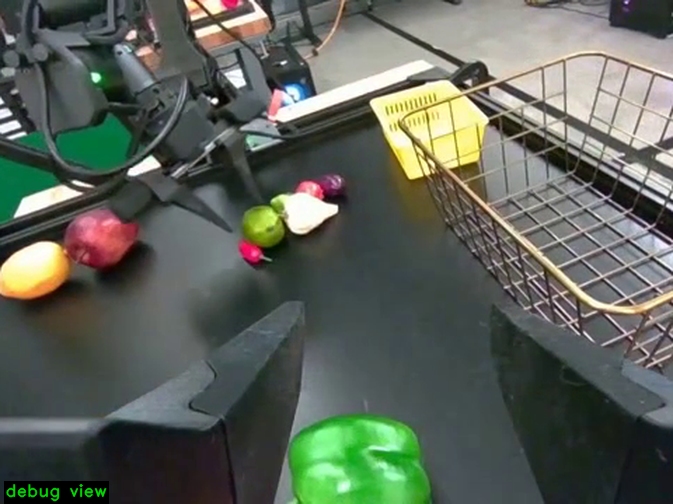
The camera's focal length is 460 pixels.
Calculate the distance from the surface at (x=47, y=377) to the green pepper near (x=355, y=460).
14.0 inches.
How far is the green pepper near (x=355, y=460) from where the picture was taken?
9.5 inches.
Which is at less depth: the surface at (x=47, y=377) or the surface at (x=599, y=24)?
The surface at (x=47, y=377).
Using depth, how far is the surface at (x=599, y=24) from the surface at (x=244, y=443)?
140.9 inches.
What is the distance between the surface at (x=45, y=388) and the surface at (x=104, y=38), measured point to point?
12.7 inches.
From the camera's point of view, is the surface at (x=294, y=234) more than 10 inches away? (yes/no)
Yes.
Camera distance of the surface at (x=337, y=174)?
24.2 inches.
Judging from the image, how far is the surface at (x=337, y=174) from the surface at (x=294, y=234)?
5.0 inches.
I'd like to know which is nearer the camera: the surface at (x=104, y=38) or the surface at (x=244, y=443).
The surface at (x=244, y=443).
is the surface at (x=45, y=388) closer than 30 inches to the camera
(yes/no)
Yes.
